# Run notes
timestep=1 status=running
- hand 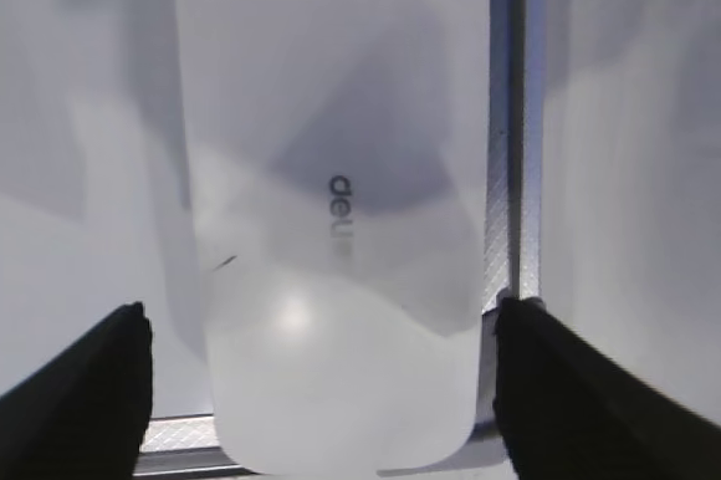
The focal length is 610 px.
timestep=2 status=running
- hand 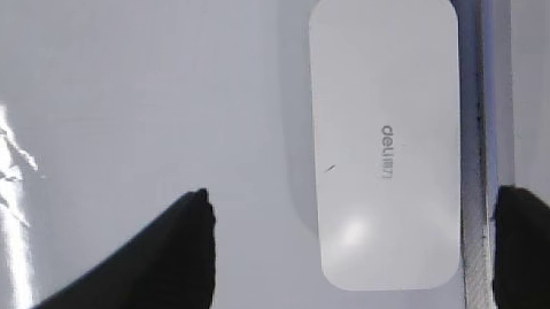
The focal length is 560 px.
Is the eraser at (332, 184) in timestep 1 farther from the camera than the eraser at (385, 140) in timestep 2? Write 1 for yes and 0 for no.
0

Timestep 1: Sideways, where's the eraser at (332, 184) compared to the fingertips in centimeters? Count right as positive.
+0.3

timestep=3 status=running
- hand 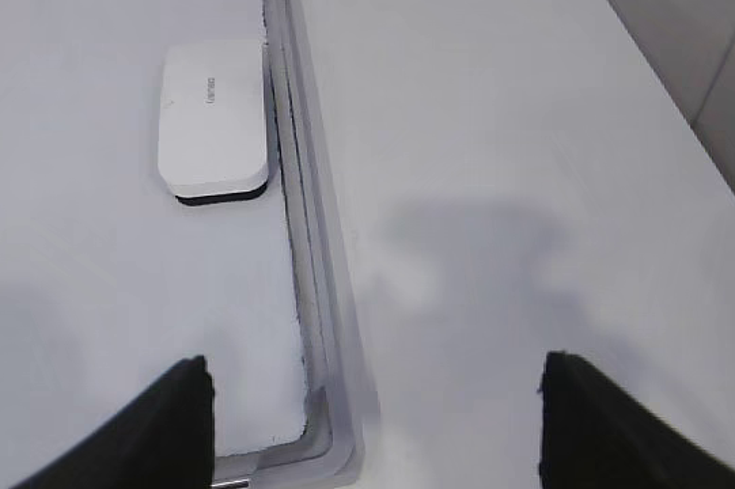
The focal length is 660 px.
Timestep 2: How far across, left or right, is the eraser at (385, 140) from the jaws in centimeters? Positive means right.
+1.5

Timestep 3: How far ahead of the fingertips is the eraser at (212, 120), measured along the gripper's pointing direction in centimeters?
29.2

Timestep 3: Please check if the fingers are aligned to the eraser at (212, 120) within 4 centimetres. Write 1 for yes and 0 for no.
0

